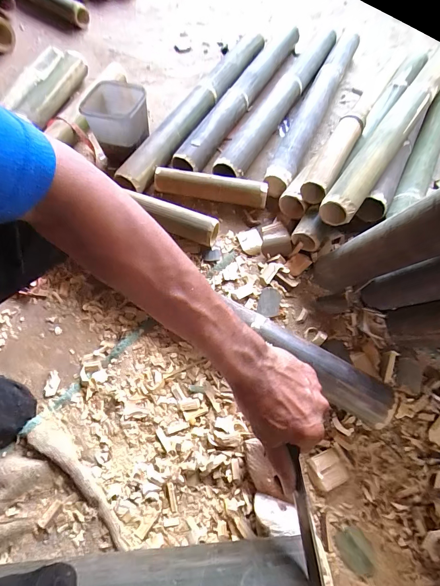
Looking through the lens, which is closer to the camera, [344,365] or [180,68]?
[344,365]

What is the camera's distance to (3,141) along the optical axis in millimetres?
194

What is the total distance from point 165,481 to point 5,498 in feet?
0.70

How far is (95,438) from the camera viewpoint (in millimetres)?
470

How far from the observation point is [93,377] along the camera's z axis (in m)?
0.50

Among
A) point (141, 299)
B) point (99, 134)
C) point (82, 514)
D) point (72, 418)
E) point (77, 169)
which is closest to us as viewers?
point (77, 169)

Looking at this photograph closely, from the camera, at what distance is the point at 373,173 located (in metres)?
0.54

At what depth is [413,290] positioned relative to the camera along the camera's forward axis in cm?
45.6

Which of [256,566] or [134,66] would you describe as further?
[134,66]

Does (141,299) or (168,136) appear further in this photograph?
(168,136)

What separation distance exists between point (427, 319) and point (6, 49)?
1193 mm

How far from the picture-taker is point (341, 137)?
2.011 feet

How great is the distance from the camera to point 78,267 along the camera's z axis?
0.59 m

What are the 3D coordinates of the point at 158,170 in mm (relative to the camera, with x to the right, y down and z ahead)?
(-127, -253, 653)

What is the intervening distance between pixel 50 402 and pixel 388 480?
514mm

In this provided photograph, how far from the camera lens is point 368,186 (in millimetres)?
534

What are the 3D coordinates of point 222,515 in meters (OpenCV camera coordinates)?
(0.004, 0.302, 0.428)

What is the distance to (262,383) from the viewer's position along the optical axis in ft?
1.02

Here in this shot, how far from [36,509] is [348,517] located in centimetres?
42.4

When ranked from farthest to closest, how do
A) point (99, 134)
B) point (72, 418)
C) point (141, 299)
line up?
1. point (99, 134)
2. point (72, 418)
3. point (141, 299)

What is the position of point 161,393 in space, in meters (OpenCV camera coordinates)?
(-0.092, 0.158, 0.495)

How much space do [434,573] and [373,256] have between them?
0.41 m

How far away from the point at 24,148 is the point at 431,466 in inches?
23.43
